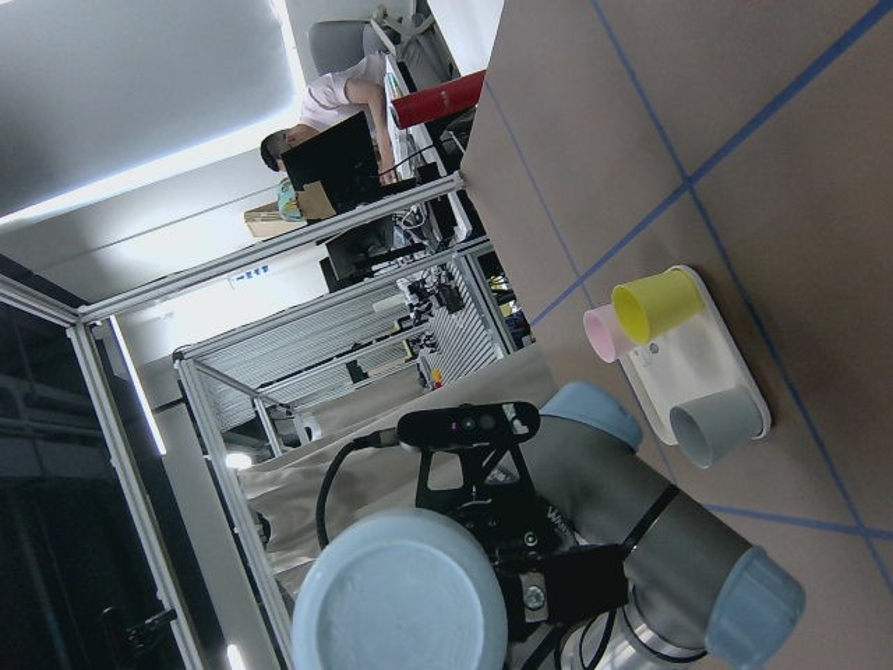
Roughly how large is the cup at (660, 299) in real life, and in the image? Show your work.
Actual size ~ 9.7 cm
Opposite edges: (619, 320), (694, 283)
Apparent size = sqrt((694 - 619)**2 + (320 - 283)**2) = 84 px
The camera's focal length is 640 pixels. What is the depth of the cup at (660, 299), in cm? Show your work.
Distance from the camera = focal length * actual size / apparent size = 640 * 9.7 / 84 = 73.9 cm
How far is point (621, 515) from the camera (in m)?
0.520
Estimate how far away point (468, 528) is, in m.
0.416
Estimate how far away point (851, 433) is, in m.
0.604
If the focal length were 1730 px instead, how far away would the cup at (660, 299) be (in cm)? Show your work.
Distance from the camera = focal length * actual size / apparent size = 1730 * 9.7 / 84 = 199.8 cm
